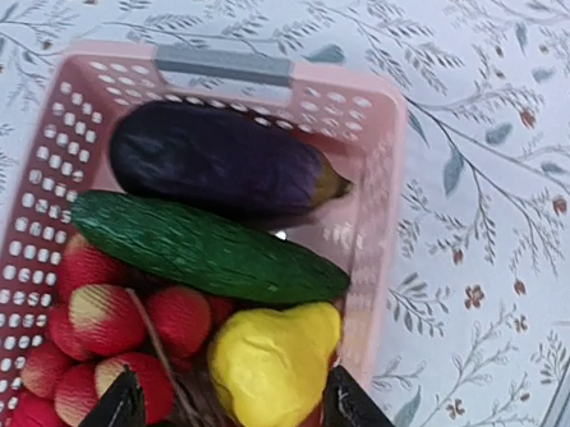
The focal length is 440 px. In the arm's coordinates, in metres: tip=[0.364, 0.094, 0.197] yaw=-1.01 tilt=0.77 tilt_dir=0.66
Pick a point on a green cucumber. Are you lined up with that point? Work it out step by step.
Green cucumber: pixel (185, 244)
Going straight down, the gripper lands at: (255, 343)
Error right in the image ≈ -0.033 m
Error up in the image ≈ 0.051 m
Image right, in the arm's axes = (cos(yaw), sin(yaw)) = (cos(-1.01), sin(-1.01)) = (0.532, -0.847)
Image up, in the arm's axes = (-sin(yaw), cos(yaw)) = (0.847, 0.532)
Move = error right × image right + error up × image up = -0.033 × (0.532, -0.847) + 0.051 × (0.847, 0.532) = (0.026, 0.055) m
Target = tip + move = (0.364, 0.094) + (0.026, 0.055) = (0.390, 0.149) m
Distance to move = √(0.026² + 0.055²) = 0.061 m
Lined up (within 0.02 m)? 0.061 ≥ 0.02, so no
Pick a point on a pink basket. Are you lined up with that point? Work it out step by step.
Pink basket: pixel (349, 113)
Going straight down, the gripper lands at: (255, 343)
Error right in the image ≈ 0.060 m
Error up in the image ≈ 0.125 m
Image right, in the arm's axes = (cos(yaw), sin(yaw)) = (cos(-1.01), sin(-1.01)) = (0.532, -0.847)
Image up, in the arm's axes = (-sin(yaw), cos(yaw)) = (0.847, 0.532)
Move = error right × image right + error up × image up = 0.060 × (0.532, -0.847) + 0.125 × (0.847, 0.532) = (0.138, 0.016) m
Target = tip + move = (0.364, 0.094) + (0.138, 0.016) = (0.502, 0.110) m
Distance to move = √(0.138² + 0.016²) = 0.139 m
Lined up (within 0.02 m)? 0.139 ≥ 0.02, so no
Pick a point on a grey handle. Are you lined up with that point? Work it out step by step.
Grey handle: pixel (221, 64)
Going straight down, the gripper lands at: (255, 343)
Error right in the image ≈ -0.011 m
Error up in the image ≈ 0.148 m
Image right, in the arm's axes = (cos(yaw), sin(yaw)) = (cos(-1.01), sin(-1.01)) = (0.532, -0.847)
Image up, in the arm's axes = (-sin(yaw), cos(yaw)) = (0.847, 0.532)
Move = error right × image right + error up × image up = -0.011 × (0.532, -0.847) + 0.148 × (0.847, 0.532) = (0.120, 0.088) m
Target = tip + move = (0.364, 0.094) + (0.120, 0.088) = (0.484, 0.182) m
Distance to move = √(0.120² + 0.088²) = 0.149 m
Lined up (within 0.02 m)? 0.149 ≥ 0.02, so no
